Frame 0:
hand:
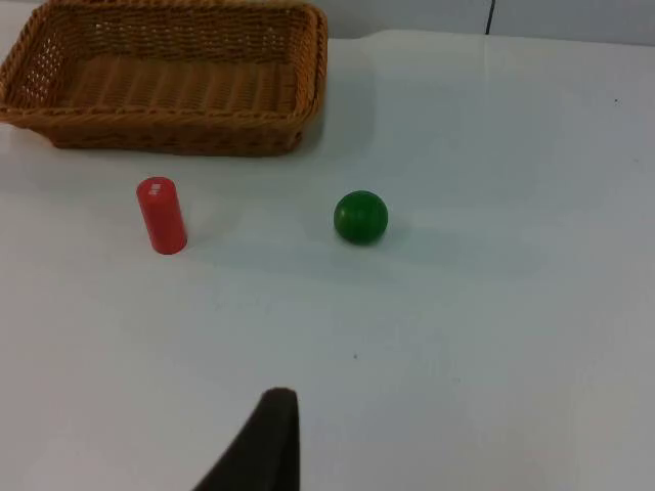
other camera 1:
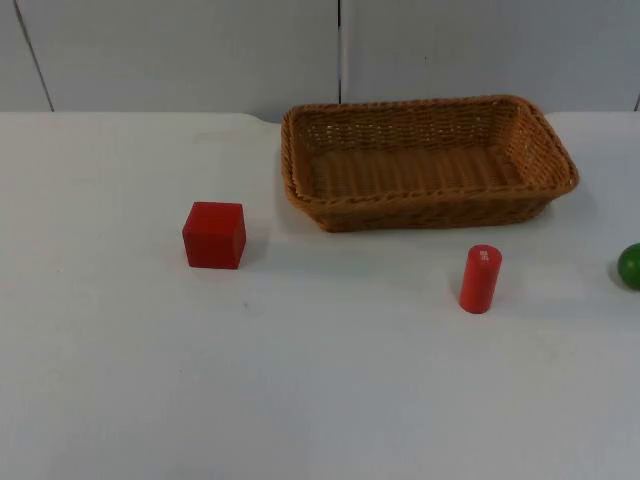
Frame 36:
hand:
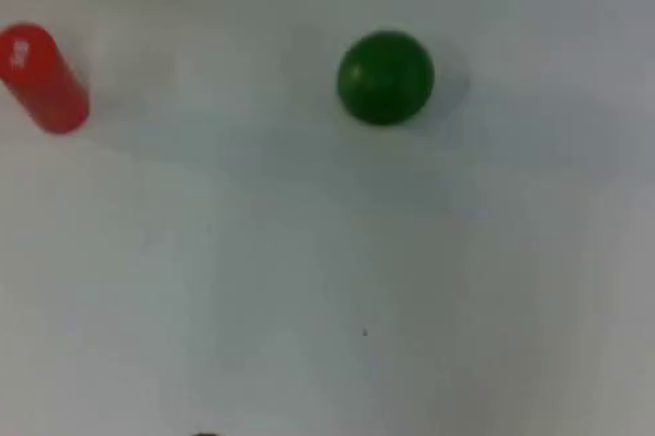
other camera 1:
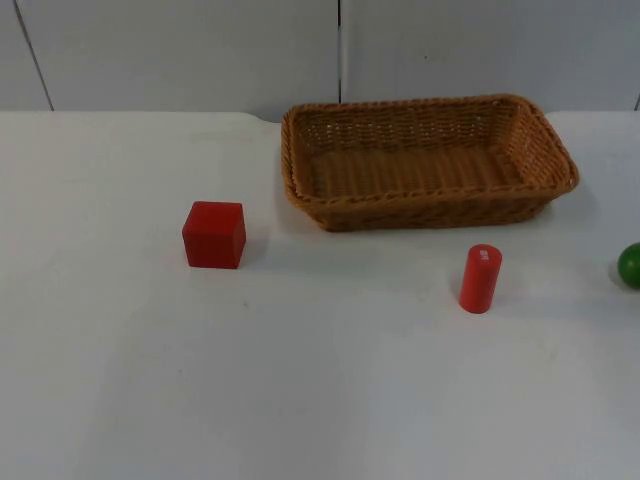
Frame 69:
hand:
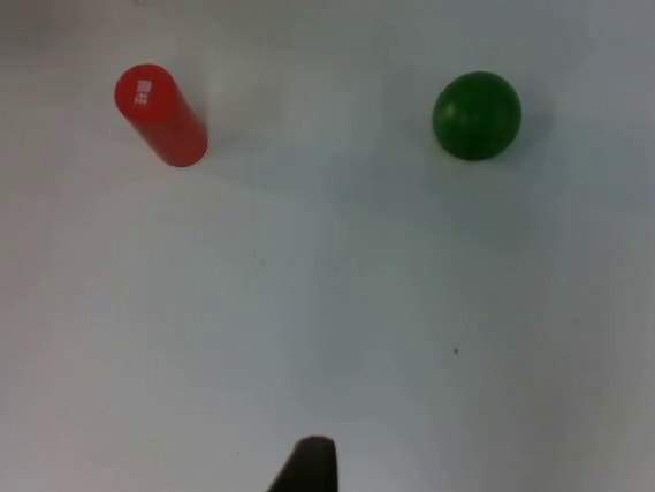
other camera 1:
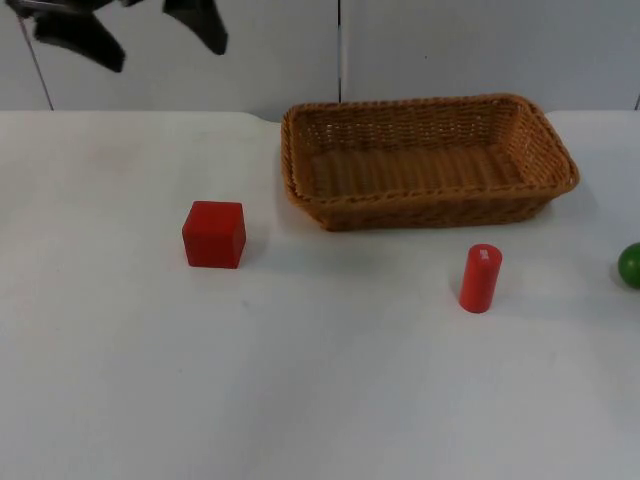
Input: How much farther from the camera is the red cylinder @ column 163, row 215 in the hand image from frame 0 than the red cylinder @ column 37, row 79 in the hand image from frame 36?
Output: 13.2 cm
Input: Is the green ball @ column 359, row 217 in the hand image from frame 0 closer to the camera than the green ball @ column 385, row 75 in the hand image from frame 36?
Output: No
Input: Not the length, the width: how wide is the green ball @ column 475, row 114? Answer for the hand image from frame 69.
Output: 4.4 cm
